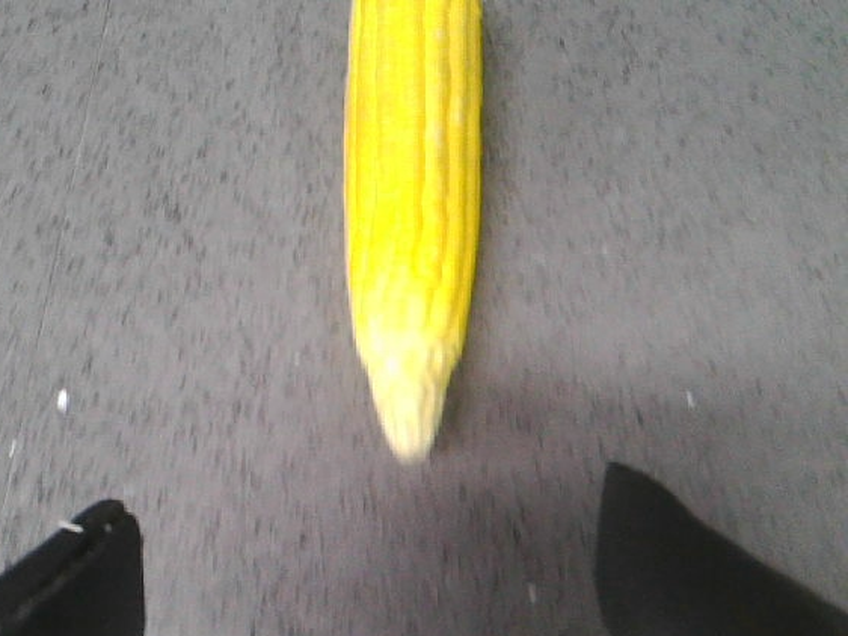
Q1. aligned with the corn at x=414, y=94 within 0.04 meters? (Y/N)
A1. N

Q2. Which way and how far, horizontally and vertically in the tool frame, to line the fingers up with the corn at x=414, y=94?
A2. Right 0.014 meters; up 0.062 meters

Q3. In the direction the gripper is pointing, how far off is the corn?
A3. Approximately 0.169 meters

